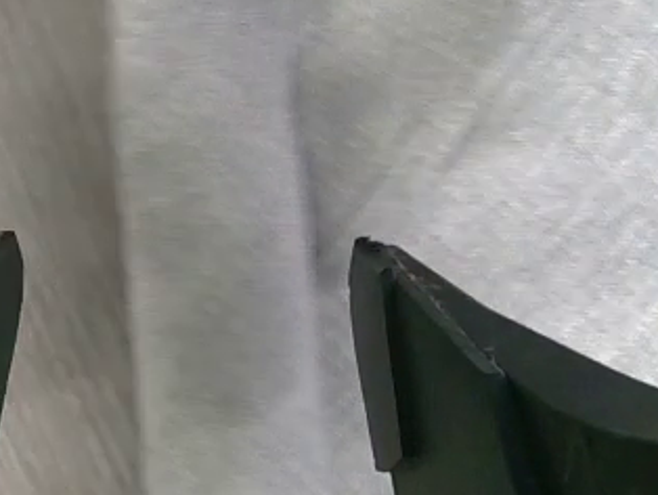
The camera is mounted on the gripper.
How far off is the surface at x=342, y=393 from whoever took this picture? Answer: 220 mm
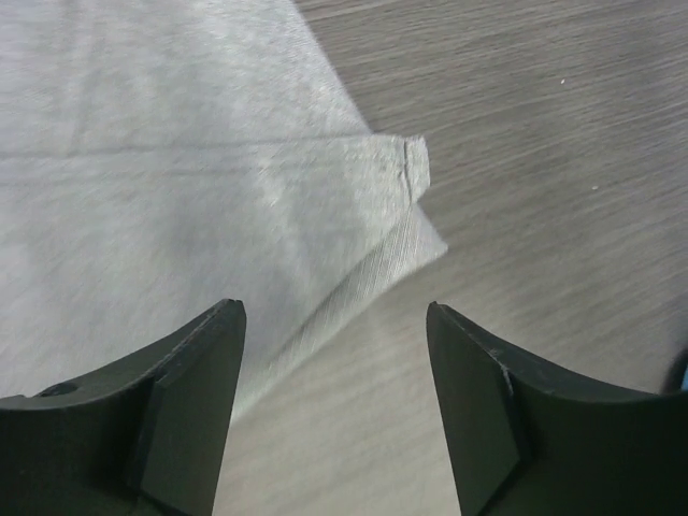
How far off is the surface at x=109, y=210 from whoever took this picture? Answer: 170 mm
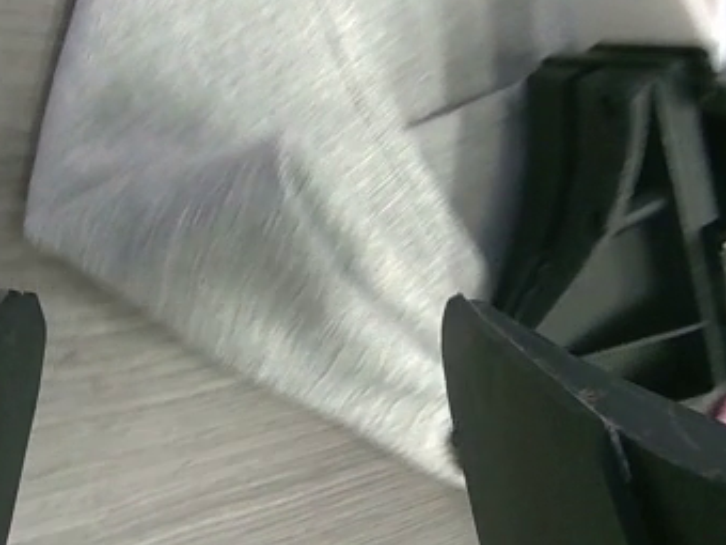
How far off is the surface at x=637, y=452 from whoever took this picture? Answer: 84 mm
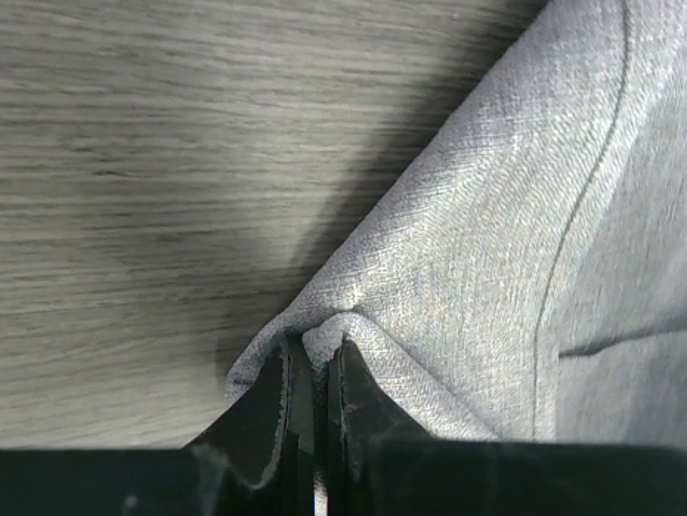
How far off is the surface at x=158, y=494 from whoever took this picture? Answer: 31 mm
